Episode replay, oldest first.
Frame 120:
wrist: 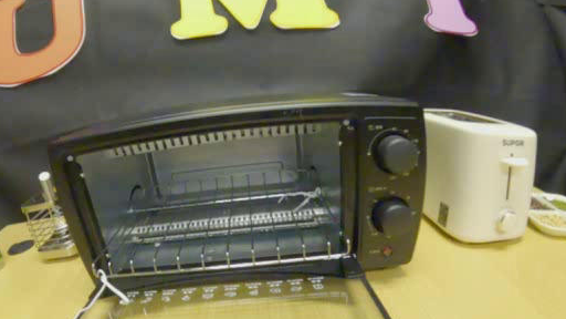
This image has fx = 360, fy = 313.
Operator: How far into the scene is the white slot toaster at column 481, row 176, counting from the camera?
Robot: Approx. 37.6 cm.
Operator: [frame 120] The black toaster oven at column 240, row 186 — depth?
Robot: Approx. 51.8 cm.
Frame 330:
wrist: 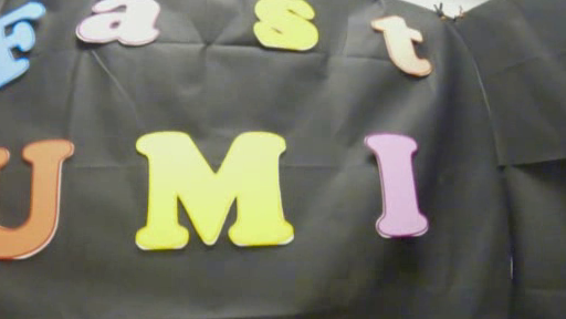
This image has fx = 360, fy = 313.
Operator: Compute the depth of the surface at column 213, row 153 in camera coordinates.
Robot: Approx. 83.6 cm.
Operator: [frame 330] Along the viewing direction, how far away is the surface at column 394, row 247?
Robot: Approx. 83.4 cm.
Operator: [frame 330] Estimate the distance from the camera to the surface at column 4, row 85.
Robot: Approx. 76.2 cm.
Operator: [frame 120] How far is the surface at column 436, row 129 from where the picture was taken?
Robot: Approx. 42.6 cm.
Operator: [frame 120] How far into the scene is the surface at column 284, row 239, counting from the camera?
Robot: Approx. 36.8 cm.
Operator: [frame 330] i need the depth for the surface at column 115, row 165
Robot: Approx. 75.4 cm.
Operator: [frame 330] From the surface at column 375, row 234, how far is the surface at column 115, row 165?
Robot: Approx. 62.3 cm.
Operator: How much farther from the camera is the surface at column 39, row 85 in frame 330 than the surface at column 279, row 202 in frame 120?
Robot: 32.5 cm.
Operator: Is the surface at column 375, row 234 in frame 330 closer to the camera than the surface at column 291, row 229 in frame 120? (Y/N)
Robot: N.
